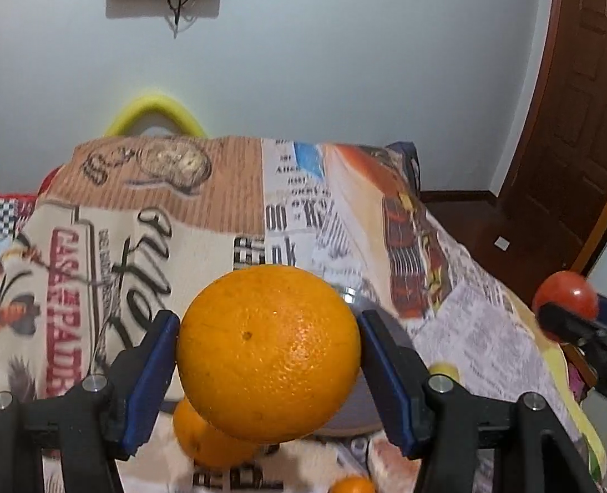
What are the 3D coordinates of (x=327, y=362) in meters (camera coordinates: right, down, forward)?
(0.007, 0.033, 0.094)

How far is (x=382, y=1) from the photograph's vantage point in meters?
1.136

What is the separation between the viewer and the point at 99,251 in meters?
0.363

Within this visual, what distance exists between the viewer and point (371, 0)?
44.12 inches

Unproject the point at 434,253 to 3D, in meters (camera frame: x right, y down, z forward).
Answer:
(0.203, 0.012, 0.502)

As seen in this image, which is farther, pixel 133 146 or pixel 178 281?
pixel 133 146

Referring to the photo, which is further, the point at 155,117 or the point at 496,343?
the point at 155,117

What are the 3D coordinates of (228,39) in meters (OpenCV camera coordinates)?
(-0.262, -0.758, 1.064)

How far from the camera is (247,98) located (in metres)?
1.239

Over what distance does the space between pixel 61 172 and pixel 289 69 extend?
1.016m

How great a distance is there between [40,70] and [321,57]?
1109 millimetres

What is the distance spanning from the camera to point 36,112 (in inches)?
36.50

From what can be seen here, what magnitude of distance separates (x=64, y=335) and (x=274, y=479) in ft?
0.752

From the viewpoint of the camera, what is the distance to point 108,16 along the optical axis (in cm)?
84.2

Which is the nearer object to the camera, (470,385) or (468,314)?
(470,385)

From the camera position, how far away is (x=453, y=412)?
0.065 m

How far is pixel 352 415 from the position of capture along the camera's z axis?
26.4cm

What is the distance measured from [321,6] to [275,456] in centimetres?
139.2

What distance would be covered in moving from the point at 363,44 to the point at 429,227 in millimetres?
1053

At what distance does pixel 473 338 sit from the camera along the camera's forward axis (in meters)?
0.375

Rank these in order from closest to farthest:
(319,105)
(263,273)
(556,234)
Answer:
(263,273)
(319,105)
(556,234)

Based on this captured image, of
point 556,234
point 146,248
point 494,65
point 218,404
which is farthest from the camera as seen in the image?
point 556,234

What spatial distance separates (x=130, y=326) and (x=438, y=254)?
1.426 feet
